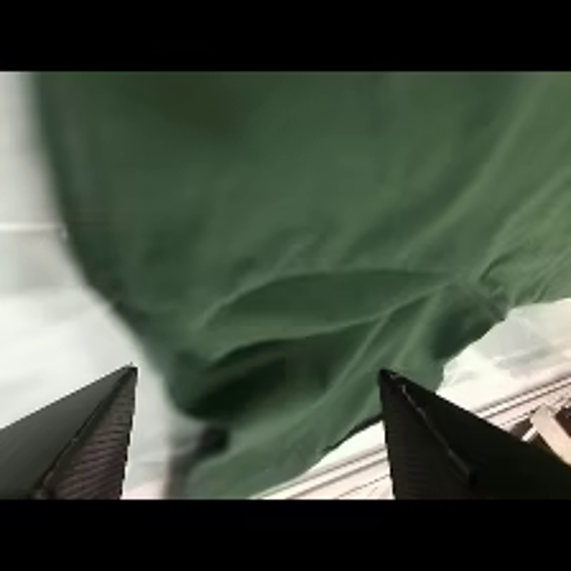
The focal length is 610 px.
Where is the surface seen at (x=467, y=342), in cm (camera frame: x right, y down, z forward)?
(11.3, 2.7, 34.4)

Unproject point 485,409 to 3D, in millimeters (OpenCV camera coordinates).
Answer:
(184, 95, 513)

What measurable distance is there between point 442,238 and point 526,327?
190 mm

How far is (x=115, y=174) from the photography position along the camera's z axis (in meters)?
0.156

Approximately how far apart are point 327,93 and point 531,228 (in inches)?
7.44

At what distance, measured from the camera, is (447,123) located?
0.221m

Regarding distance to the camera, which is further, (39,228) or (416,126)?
(416,126)

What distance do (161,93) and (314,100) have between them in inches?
1.95

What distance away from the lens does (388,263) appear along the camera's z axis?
26.3 cm

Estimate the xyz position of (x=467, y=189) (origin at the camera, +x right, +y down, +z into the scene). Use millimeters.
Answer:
(85, -45, 260)

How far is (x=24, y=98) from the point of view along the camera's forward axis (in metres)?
0.131

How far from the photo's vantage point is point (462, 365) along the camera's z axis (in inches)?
15.94

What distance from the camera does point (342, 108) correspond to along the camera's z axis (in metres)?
0.186

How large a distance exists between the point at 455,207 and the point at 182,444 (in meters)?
0.156

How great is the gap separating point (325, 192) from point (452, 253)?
0.109 metres

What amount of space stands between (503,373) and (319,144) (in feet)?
1.119

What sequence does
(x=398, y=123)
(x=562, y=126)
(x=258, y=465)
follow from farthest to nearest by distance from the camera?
(x=258, y=465)
(x=562, y=126)
(x=398, y=123)

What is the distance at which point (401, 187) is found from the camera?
231 mm

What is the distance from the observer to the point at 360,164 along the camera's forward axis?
20.8 cm

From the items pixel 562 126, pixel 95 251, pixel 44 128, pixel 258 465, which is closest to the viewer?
pixel 44 128

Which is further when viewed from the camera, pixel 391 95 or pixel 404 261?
pixel 404 261

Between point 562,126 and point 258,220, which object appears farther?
point 562,126

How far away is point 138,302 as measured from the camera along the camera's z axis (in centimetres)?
19.1
